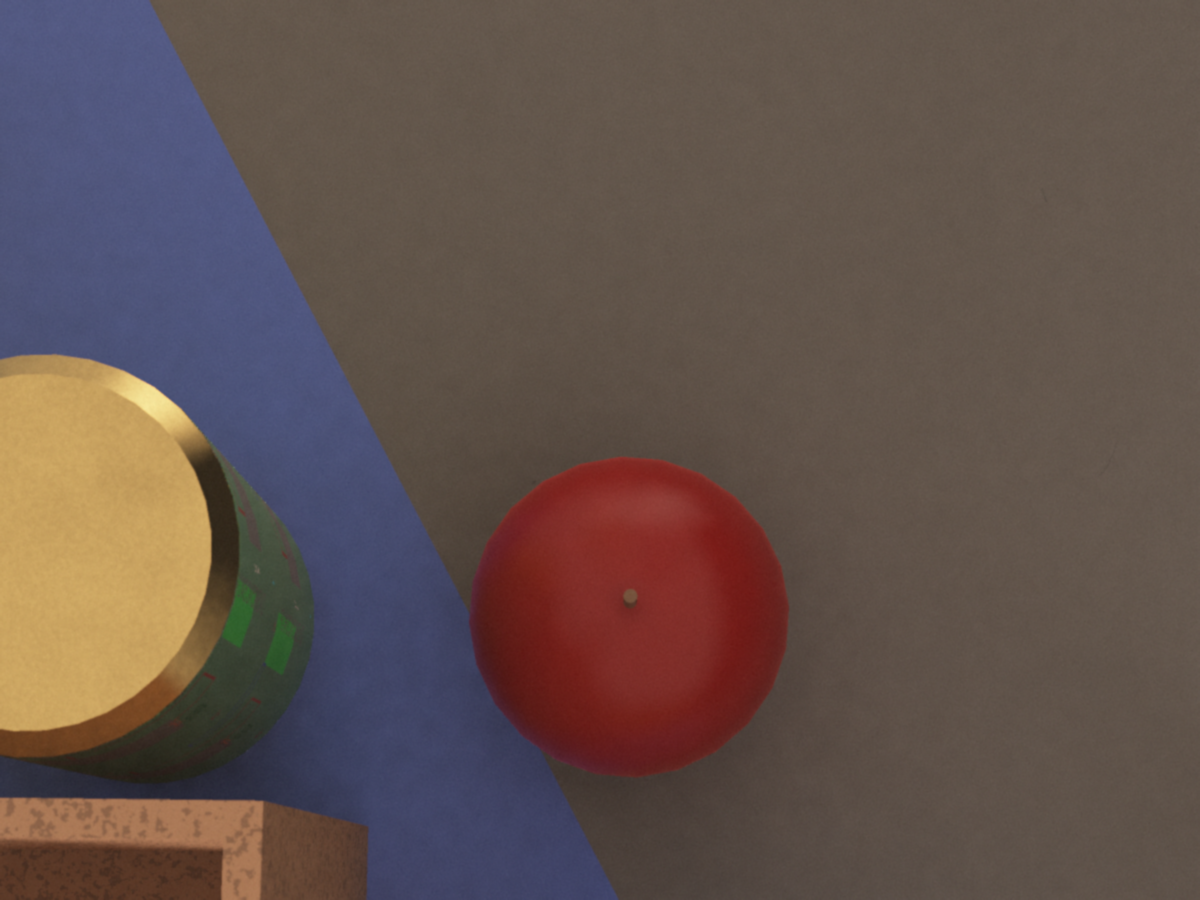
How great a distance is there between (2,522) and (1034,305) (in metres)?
0.232

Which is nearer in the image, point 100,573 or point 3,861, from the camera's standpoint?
point 100,573

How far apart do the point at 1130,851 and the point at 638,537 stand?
0.128 meters

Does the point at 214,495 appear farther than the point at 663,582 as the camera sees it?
No

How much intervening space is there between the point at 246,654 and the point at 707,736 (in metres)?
0.093

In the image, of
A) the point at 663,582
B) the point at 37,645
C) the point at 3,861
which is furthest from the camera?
the point at 3,861

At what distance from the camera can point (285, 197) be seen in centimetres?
57.3

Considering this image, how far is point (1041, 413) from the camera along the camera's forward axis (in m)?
0.566

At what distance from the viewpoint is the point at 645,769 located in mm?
518

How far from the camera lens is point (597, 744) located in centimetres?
51.0

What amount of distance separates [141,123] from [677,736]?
7.03 inches

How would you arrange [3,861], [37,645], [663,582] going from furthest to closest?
[3,861]
[663,582]
[37,645]

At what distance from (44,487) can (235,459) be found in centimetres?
12.5

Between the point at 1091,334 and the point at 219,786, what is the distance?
0.203 meters

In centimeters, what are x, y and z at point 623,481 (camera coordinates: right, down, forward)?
(0.4, 0.6, 51.5)

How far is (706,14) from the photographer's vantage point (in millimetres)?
579

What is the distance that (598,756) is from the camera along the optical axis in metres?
0.513

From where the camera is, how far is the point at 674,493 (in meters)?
0.514

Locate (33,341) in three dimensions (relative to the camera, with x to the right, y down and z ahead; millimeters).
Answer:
(-118, -23, 568)

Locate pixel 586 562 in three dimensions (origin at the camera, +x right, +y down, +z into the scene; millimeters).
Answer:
(-2, 21, 504)

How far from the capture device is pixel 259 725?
53.4 centimetres

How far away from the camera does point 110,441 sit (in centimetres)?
44.1
